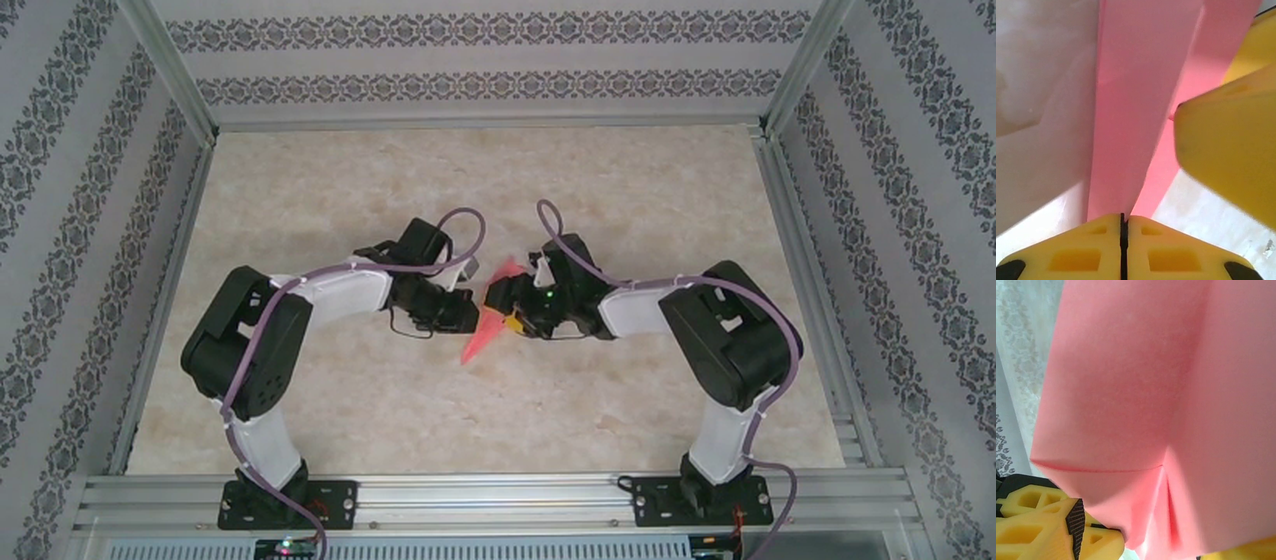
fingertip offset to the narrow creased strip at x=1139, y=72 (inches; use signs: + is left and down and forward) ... [-0.2, -1.8, +0.6]
